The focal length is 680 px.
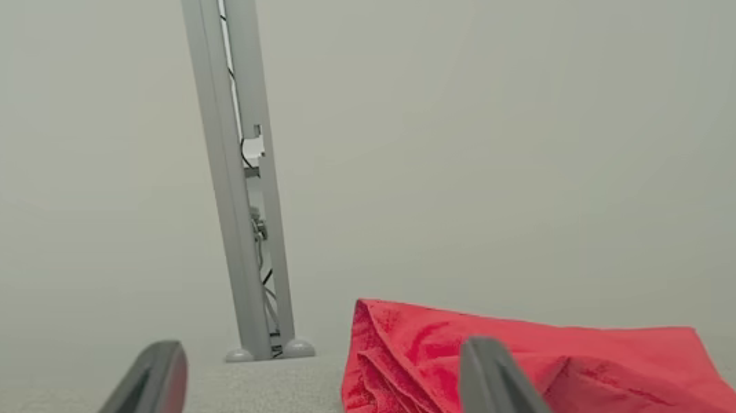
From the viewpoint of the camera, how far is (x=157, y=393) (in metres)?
0.09

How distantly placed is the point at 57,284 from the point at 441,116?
475mm

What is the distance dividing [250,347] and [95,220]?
23.1 centimetres

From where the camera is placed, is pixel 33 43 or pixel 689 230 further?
pixel 689 230

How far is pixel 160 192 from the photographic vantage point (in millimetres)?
745

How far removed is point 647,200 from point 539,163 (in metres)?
0.13

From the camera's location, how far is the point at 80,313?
0.77 m

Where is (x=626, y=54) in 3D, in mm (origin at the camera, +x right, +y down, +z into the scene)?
(263, -154, 749)

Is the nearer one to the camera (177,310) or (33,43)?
(33,43)

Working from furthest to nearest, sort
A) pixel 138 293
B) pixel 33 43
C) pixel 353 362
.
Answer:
1. pixel 138 293
2. pixel 33 43
3. pixel 353 362

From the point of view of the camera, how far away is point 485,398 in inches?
3.53

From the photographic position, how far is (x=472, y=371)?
9.7 cm

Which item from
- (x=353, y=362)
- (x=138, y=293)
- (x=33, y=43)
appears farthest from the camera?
(x=138, y=293)

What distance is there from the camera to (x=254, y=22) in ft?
2.37

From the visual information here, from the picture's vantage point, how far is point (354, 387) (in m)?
0.40

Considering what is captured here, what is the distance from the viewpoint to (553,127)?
76.4 cm

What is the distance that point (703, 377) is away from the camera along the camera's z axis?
1.219 ft

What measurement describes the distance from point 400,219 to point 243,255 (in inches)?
7.27

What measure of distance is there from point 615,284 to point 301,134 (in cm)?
40.5

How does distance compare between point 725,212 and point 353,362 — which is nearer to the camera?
point 353,362

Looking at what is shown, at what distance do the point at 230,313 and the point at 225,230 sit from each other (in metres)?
0.10

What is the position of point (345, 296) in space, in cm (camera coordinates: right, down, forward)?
(-2.9, 10.7, 80.2)

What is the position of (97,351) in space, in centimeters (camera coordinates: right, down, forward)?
(-32.8, 17.4, 78.3)
